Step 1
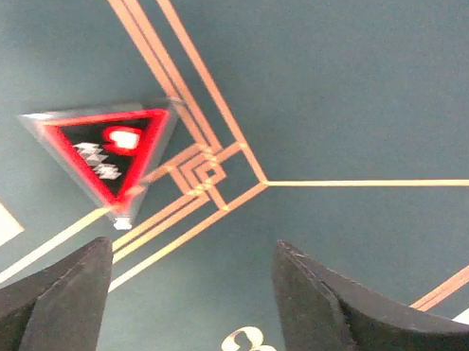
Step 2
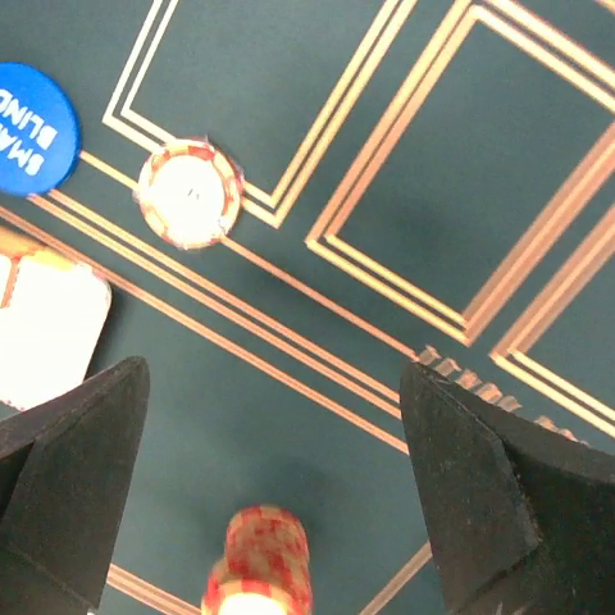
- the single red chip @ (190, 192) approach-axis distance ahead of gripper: 0.075 m
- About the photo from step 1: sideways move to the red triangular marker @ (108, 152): left 0.040 m
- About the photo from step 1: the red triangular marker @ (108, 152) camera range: 0.178 m
